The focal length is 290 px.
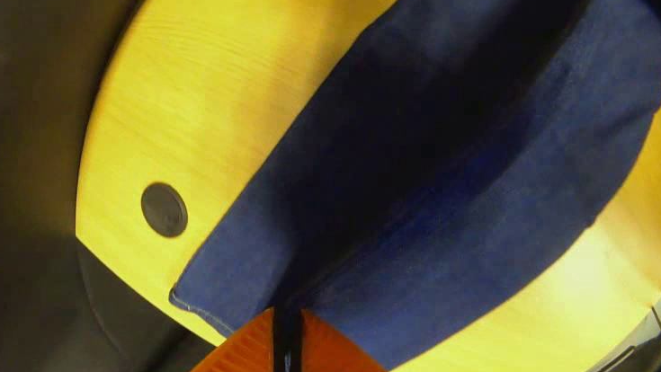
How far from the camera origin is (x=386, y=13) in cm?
15.2

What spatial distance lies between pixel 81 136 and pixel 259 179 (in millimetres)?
194

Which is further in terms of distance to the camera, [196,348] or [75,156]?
[196,348]

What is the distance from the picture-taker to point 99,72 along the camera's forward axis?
17.4 centimetres

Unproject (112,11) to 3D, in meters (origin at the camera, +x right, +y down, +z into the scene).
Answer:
(-0.163, -0.164, 0.136)

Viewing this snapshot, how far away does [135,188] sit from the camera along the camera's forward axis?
0.213m

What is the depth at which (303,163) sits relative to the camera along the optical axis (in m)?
0.178

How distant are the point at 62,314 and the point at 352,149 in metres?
0.407

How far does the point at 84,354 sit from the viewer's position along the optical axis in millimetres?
235

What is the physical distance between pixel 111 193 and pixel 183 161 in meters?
0.102

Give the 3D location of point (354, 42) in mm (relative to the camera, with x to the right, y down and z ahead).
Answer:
(18, -102, 160)

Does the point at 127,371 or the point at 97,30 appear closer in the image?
the point at 97,30

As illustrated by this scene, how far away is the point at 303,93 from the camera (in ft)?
0.573

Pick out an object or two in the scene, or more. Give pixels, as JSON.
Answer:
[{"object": "jeans", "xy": [435, 167]}]

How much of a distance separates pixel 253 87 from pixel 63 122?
0.169 m

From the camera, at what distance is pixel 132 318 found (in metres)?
0.357

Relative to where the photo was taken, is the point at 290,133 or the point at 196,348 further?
the point at 196,348

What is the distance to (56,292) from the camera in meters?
0.198
